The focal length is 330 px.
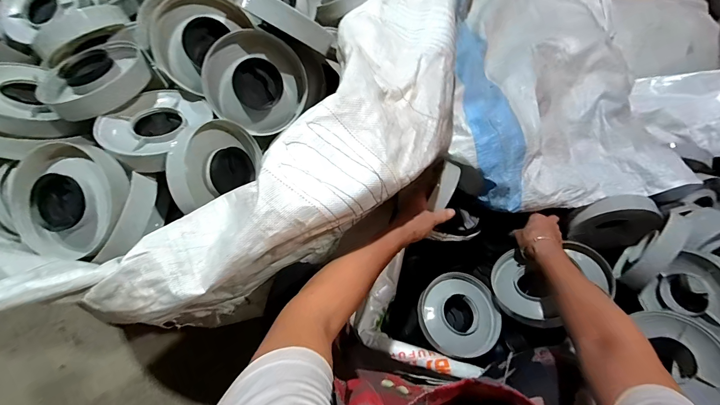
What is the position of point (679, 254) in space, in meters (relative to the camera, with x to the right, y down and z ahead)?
(0.578, 0.094, 0.595)

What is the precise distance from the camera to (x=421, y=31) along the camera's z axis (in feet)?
1.94

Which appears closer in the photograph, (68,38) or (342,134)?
(342,134)

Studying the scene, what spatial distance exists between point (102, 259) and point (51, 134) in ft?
0.77

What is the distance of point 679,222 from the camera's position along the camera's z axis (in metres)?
0.59

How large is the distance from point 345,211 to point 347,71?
181 millimetres

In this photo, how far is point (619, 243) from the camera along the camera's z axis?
0.67 meters

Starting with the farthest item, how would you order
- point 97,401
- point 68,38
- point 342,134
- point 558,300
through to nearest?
point 97,401 → point 68,38 → point 558,300 → point 342,134

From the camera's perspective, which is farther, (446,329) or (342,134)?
(446,329)

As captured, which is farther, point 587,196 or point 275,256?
point 587,196

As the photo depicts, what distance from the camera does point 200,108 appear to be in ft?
1.77

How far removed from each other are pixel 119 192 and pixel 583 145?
0.89 metres

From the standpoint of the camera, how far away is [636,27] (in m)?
1.01

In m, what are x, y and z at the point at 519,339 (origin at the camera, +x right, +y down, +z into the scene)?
(0.317, 0.272, 0.654)

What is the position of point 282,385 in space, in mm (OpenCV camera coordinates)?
(-57, 133, 239)

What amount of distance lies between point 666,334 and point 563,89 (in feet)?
1.72

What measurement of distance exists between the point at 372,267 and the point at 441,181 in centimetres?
23.3

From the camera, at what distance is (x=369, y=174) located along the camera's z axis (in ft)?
1.32

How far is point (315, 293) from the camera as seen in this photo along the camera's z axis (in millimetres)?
374

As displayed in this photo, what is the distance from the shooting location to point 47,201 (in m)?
0.45

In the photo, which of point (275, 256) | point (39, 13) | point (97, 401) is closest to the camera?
point (275, 256)

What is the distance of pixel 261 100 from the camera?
535 mm

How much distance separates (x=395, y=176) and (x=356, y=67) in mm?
151
